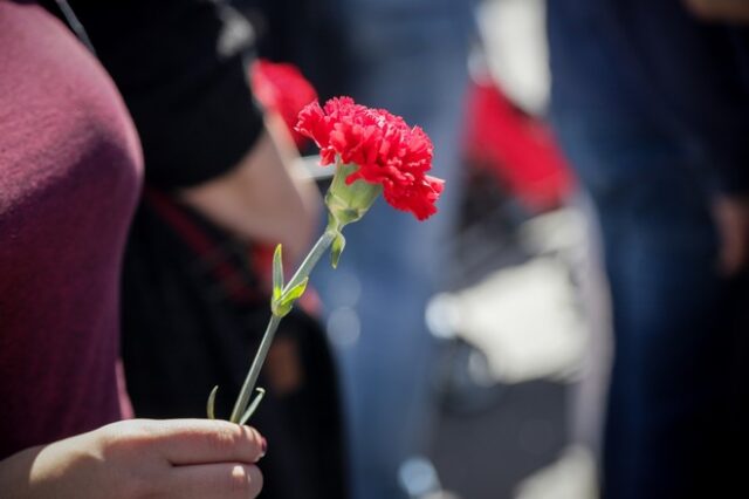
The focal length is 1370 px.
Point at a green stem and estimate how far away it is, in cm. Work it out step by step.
Pixel: (276, 321)
Opposite edges: (229, 419), (328, 230)
Size in pixels = sqrt((328 - 229)^2 + (419 - 230)^2) = 213 px
Real size: about 8.9 cm
Depth = focal length * real size / size in pixels = 1370 * 8.9 / 213 = 57.2 cm
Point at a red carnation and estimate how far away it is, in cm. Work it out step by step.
Pixel: (376, 151)
Opposite edges: (308, 104), (439, 195)
Size in pixels = sqrt((439 - 308)^2 + (195 - 104)^2) = 160 px
Real size: about 6.5 cm
Depth = focal length * real size / size in pixels = 1370 * 6.5 / 160 = 55.7 cm
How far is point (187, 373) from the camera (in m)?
0.820
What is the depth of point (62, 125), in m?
0.640
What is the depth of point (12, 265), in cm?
60.0
